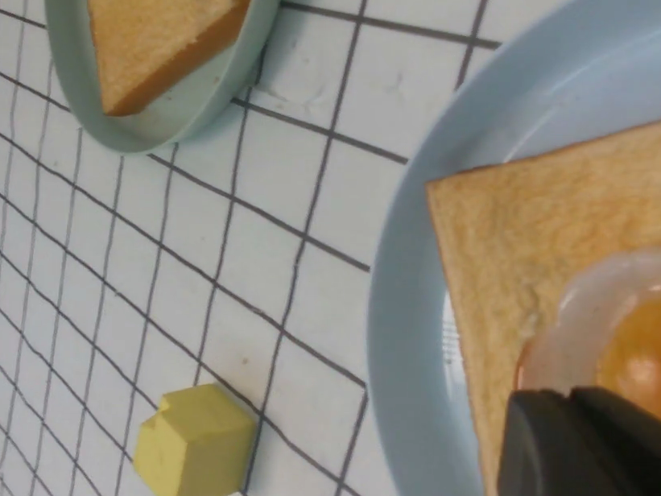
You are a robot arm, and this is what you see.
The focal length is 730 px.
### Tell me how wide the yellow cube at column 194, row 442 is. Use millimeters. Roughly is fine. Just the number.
50

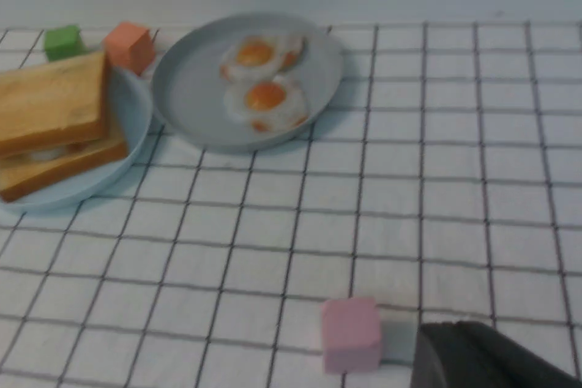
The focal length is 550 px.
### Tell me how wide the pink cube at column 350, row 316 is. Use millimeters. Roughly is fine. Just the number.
36

